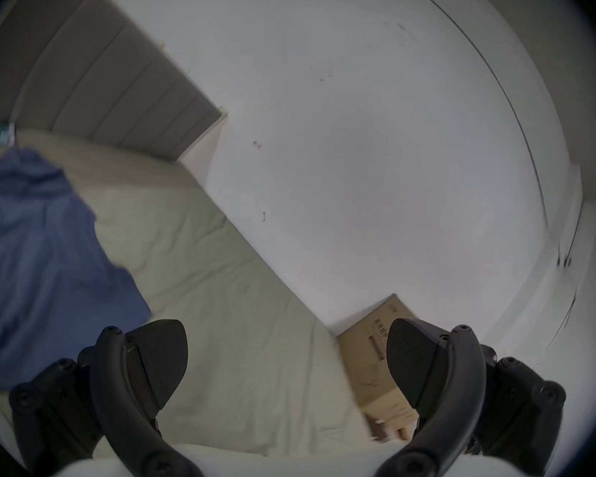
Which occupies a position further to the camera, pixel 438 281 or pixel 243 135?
pixel 438 281

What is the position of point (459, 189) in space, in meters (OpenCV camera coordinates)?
(1.126, -0.326, 1.117)

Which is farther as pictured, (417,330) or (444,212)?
(444,212)

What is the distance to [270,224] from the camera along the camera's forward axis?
1.12 m

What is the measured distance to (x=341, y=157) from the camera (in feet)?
3.47

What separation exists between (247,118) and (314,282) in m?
1.02

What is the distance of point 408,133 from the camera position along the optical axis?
1.03m

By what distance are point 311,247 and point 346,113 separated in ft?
2.63

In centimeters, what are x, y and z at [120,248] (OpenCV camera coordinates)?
(-38.0, 2.6, 33.1)

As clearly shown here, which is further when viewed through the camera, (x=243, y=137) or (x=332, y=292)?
(x=332, y=292)

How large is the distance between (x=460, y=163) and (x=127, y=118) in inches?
71.74

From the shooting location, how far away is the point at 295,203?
1.10m

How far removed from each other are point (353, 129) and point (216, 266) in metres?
0.99

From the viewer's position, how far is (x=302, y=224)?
112.8cm

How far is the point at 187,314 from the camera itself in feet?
1.33

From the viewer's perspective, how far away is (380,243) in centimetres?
117.2

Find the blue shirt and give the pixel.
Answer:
(17, 262)

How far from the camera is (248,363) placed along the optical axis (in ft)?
1.51
